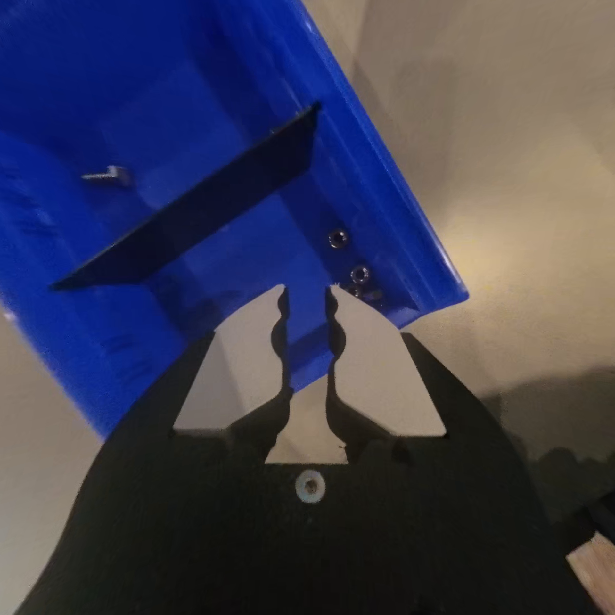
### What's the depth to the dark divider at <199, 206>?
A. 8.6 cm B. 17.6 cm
B. 17.6 cm

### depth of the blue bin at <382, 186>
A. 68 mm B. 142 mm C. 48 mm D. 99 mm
B. 142 mm

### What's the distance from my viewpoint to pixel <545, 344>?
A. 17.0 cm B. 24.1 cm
B. 24.1 cm

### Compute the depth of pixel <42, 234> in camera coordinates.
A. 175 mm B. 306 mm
A. 175 mm

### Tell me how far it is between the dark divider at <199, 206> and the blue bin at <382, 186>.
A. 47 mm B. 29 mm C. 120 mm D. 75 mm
C. 120 mm

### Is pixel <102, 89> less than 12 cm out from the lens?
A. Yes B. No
B. No

